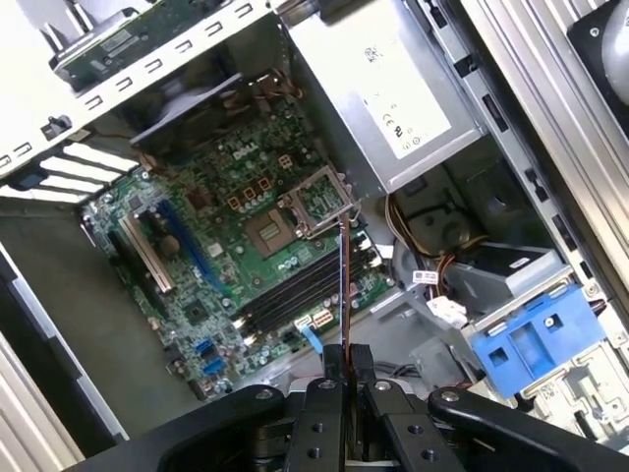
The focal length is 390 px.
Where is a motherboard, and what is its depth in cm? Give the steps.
Location: (219, 240)
Endpoints: (139, 305), (345, 185)
Apparent span = sqrt((345 - 139)^2 + (305 - 185)^2) = 238 px
Real span ≈ 24.7 cm
Depth = focal length * real span / apparent span = 390 * 24.7 / 238 = 40.5 cm
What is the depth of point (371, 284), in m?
0.406
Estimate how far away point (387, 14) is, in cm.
25.6
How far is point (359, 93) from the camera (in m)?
0.259
